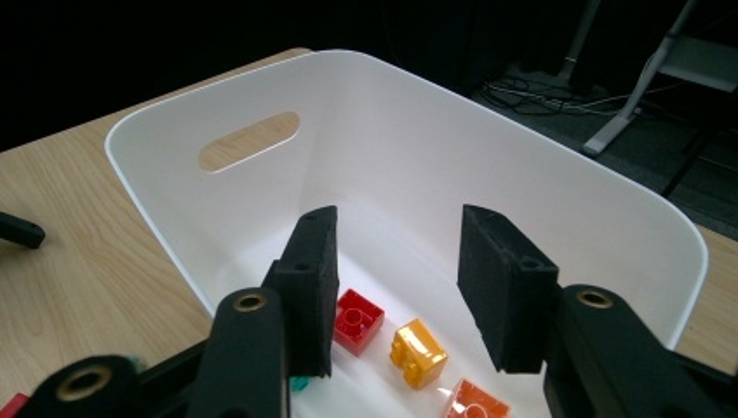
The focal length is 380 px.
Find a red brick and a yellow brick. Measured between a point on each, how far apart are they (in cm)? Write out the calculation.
Red brick: pixel (359, 319), depth ≈ 25.8 cm
Yellow brick: pixel (418, 350), depth ≈ 23.6 cm
Gap across the image ≈ 4.0 cm
Depth gap = 25.8 − 23.6 = 2.2 cm
Total distance = √(gap across the image² + depth gap²) = √(4.0² + 2.2²) = 4.6 cm
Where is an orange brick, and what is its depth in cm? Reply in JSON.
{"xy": [474, 401], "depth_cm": 22.6}
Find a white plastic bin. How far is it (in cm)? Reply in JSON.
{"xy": [538, 183], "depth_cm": 21.6}
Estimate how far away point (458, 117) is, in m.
0.238
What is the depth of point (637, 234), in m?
0.183
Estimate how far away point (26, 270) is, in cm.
30.9
